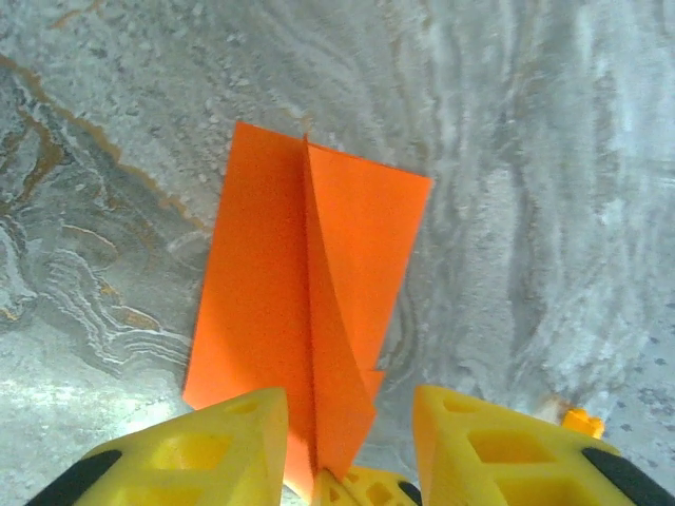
Tell me whether the orange paper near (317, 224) is left or right of the end effector.
Answer:
left
Determine if the end effector, advanced 0.041 m along its pointing direction, would still be short of the orange paper. (yes/no)
Answer:
yes
Compute the up-down displacement of the orange paper from the gripper's pointing axis in the tool frame. Give it in m.
Answer:
up by 0.016 m
